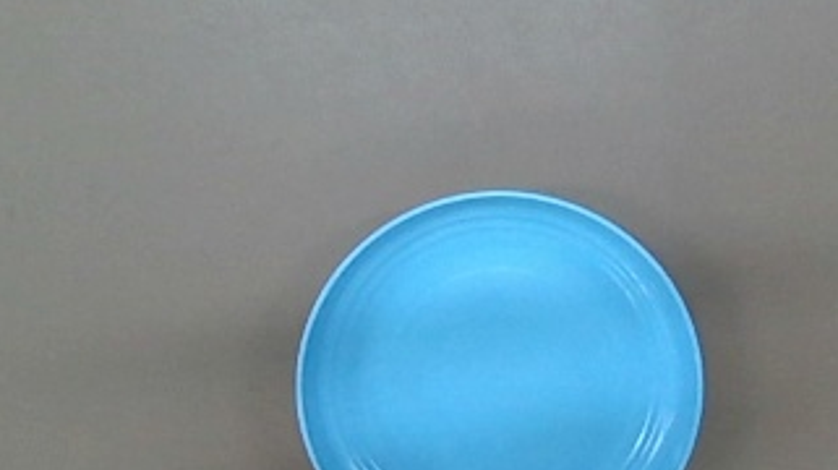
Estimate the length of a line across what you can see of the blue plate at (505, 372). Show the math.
Physical span: about 19.6 cm
Edges: (298, 386), (700, 386)
Span in pixels = 700 - 298 = 402 px
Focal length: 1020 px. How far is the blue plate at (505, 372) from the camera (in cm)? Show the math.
Depth = focal length * physical span / span in pixels = 1020 * 19.6 / 402 = 49.7 cm
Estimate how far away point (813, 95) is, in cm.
49.1
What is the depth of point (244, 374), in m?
0.51
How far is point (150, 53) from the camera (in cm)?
48.2
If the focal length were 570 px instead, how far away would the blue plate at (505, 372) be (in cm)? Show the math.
Depth = focal length * physical span / span in pixels = 570 * 19.6 / 402 = 27.8 cm
